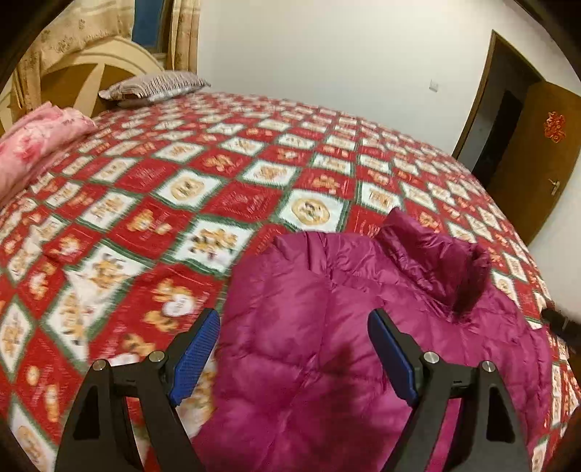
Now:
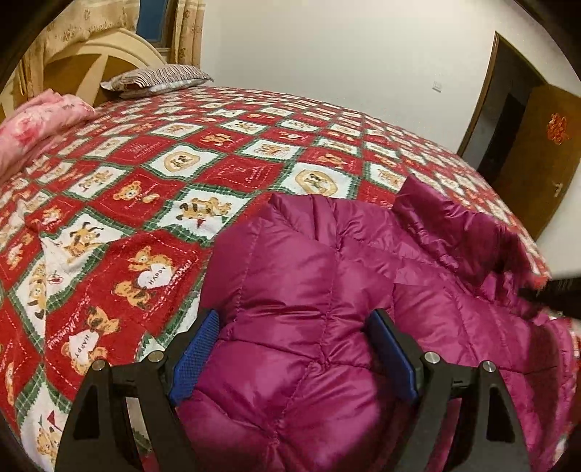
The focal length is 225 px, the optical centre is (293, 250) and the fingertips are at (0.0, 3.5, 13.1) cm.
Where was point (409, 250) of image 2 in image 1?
[389, 276]
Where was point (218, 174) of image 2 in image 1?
[222, 204]
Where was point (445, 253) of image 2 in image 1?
[422, 278]
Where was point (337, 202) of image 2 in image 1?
[328, 237]
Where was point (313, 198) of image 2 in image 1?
[307, 235]
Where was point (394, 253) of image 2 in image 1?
[375, 280]
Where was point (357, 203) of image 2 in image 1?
[345, 236]
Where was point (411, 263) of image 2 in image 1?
[389, 288]
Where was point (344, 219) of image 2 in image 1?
[333, 253]
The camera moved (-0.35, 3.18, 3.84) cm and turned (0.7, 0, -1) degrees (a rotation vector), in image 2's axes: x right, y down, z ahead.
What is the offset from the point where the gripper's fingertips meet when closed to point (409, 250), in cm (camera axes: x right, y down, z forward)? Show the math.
Same point in image 1: (389, 276)
Lens distortion: too large to triangulate
Depth: about 17.6 cm
Right of the camera: about 10.1 cm
Down from the camera: about 0.0 cm
Offset = (right, down, depth) - fingertips = (10.1, 0.0, 17.6) - (0.0, 3.5, 13.1) = (10.1, -3.5, 4.5) cm
Between the fingers? no
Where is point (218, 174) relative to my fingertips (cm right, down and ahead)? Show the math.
Same point in image 1: (222, 204)
Lens distortion: too large to triangulate
Depth: about 25.2 cm
Right of the camera: about -9.1 cm
Down from the camera: about -9.2 cm
Offset = (right, down, depth) - fingertips = (-9.1, -9.2, 25.2) - (0.0, 3.5, 13.1) = (-9.1, -12.7, 12.1) cm
Between the fingers? no
